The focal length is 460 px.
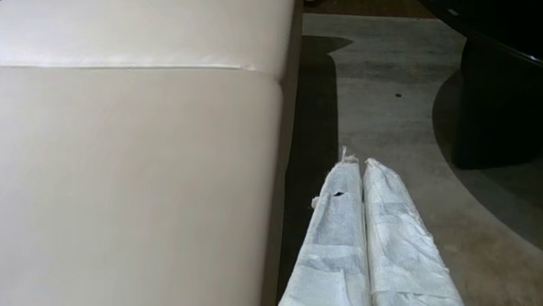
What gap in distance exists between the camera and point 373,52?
1.576 metres

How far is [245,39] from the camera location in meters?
0.727

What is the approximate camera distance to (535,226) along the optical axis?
942 millimetres

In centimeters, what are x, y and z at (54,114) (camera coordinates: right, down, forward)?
(-25.3, -4.3, 56.6)

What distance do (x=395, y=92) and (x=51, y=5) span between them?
0.930m

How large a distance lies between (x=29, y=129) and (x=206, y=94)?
0.673 ft

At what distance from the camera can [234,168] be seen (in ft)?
1.600

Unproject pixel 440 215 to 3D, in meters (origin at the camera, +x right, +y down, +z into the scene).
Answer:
(0.382, 0.141, 0.981)

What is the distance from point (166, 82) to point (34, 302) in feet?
1.130

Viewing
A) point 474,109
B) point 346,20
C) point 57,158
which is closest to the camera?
point 57,158

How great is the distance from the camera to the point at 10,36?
2.456 feet

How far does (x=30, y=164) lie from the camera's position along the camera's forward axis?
490 mm

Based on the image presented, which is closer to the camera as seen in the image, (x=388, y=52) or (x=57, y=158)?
(x=57, y=158)

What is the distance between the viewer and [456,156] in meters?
1.080

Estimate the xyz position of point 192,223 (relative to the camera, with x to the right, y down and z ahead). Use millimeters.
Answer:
(-73, 67, 424)

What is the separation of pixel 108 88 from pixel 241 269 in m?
0.347

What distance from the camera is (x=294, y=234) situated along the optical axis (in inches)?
37.42

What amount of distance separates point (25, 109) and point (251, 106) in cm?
26.7

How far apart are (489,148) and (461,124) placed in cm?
10.1

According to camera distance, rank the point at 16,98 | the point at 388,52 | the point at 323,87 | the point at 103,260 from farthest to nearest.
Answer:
the point at 388,52 > the point at 323,87 > the point at 16,98 > the point at 103,260

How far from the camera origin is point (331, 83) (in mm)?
1428

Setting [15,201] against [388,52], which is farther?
[388,52]
